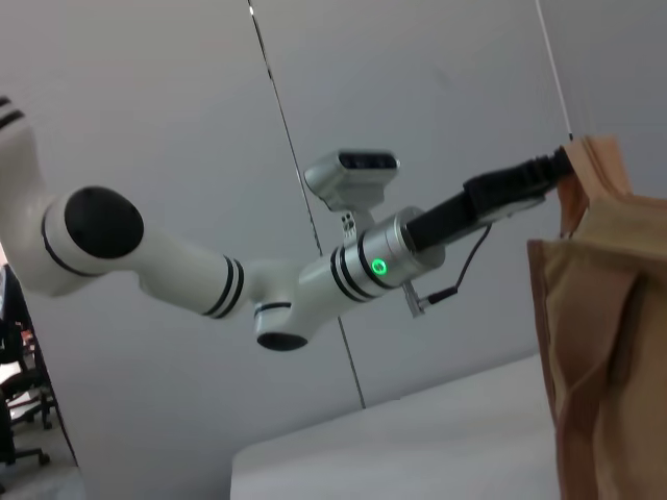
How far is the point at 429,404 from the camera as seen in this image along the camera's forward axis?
86.1cm

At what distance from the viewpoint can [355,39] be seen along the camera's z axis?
88.0 cm

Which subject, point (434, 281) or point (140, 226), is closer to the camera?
point (140, 226)

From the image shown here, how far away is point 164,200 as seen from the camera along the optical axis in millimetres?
846

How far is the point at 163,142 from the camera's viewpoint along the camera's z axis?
843 mm

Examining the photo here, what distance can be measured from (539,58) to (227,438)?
0.702 meters

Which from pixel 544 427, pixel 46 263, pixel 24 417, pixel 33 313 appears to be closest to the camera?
pixel 46 263

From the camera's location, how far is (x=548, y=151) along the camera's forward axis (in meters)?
0.938

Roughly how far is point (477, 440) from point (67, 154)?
2.032ft

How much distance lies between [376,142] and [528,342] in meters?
0.373

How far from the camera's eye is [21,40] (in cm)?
80.7

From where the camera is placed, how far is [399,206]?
905 millimetres

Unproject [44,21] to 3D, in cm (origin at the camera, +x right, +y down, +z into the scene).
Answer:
(-37.7, -29.3, 81.1)

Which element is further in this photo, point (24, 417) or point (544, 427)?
point (24, 417)

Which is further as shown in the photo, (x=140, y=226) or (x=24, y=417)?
(x=24, y=417)

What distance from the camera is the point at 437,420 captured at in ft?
2.625

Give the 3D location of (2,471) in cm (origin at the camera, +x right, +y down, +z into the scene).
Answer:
(-191.7, 124.9, 360.6)

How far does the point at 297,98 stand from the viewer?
86.9 cm

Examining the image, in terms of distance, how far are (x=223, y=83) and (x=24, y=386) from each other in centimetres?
416.4

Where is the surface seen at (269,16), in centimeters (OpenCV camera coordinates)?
(-9.6, -31.8, 85.8)

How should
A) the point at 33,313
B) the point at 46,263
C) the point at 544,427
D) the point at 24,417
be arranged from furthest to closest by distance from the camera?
the point at 24,417 > the point at 33,313 > the point at 544,427 > the point at 46,263

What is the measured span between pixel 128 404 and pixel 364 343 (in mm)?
331

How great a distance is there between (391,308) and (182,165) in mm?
353
